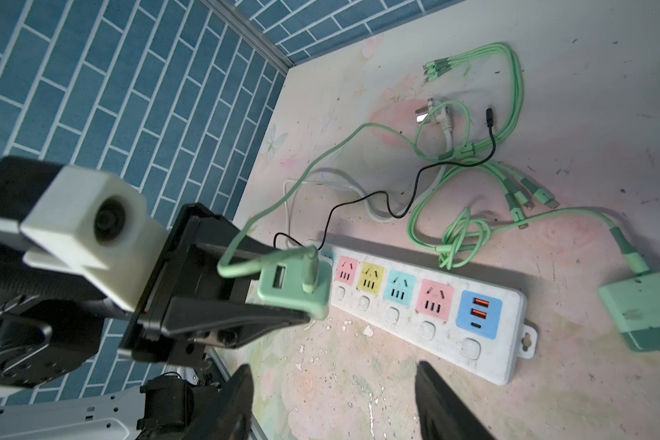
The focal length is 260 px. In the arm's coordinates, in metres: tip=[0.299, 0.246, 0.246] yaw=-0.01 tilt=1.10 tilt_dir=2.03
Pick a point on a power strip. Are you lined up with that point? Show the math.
Power strip: pixel (509, 302)
Spot straight below the gripper: (476, 366)
Error right in the image ~ 0.039 m
Error up in the image ~ 0.047 m
Image right, in the arm's axes = (cos(yaw), sin(yaw)) = (cos(-0.01), sin(-0.01)) = (1.000, -0.010)
Image up, in the arm's axes = (-sin(yaw), cos(yaw)) = (0.010, 1.000)
Move = error right * image right + error up * image up = 0.039 * (1.000, -0.010) + 0.047 * (0.010, 1.000) = (0.039, 0.047) m
Goal = tip + move = (0.299, 0.246) + (0.039, 0.047) = (0.338, 0.293) m
Distance to move = sqrt(0.039**2 + 0.047**2) = 0.061 m
Lined up (within 0.02 m)? 0.061 >= 0.02, so no
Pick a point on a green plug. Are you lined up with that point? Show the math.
Green plug: pixel (294, 289)
Spot straight below the gripper: (476, 366)
Error right in the image ~ -0.034 m
Error up in the image ~ 0.037 m
Image right, in the arm's axes = (cos(yaw), sin(yaw)) = (cos(-0.01), sin(-0.01)) = (1.000, -0.010)
Image up, in the arm's axes = (-sin(yaw), cos(yaw)) = (0.010, 1.000)
Move = error right * image right + error up * image up = -0.034 * (1.000, -0.010) + 0.037 * (0.010, 1.000) = (-0.034, 0.037) m
Goal = tip + move = (0.299, 0.246) + (-0.034, 0.037) = (0.265, 0.283) m
Distance to move = sqrt((-0.034)**2 + 0.037**2) = 0.050 m
Lined up (within 0.02 m)? 0.050 >= 0.02, so no
